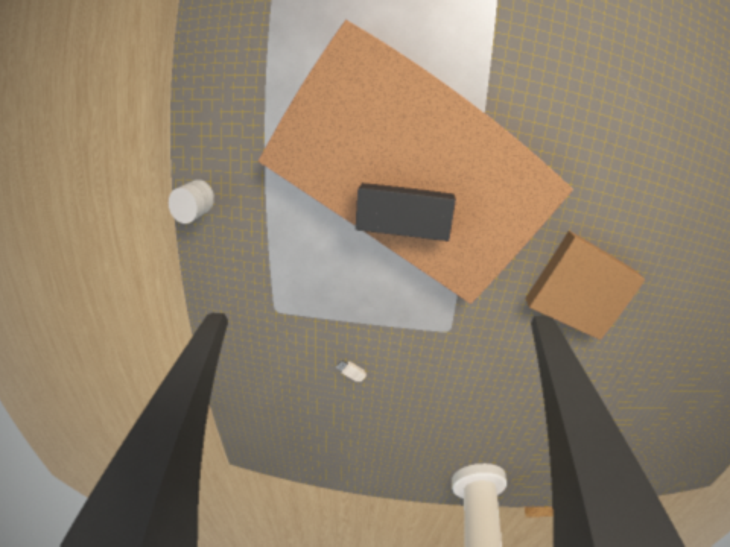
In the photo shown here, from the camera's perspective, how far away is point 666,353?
1.244 feet

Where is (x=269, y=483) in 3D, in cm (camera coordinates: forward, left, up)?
(200.6, 61.7, -128.9)

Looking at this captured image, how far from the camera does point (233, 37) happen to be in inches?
11.99

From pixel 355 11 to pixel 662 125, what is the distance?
1.051ft

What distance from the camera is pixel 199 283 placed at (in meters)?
0.44

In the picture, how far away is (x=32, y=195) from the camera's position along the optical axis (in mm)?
1361

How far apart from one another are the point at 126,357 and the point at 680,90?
226.2cm

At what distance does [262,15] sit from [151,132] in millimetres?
1112

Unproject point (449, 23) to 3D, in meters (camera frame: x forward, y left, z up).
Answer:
(0.271, -0.068, 0.221)

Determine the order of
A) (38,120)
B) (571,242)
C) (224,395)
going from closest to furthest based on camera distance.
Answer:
(571,242), (224,395), (38,120)

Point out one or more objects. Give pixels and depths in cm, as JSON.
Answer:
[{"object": "box", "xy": [412, 146], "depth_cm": 30.3}, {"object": "plug", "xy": [352, 371], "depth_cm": 45.3}, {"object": "cylinder", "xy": [190, 201], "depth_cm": 35.3}]

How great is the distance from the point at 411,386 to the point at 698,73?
506 millimetres

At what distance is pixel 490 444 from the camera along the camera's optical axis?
0.49m

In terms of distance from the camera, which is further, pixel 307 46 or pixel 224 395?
pixel 224 395

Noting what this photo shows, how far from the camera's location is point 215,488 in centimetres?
220.2

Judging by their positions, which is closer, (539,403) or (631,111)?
(631,111)

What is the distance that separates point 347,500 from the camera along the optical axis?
1.96 m

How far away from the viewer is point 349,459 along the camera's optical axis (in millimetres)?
554
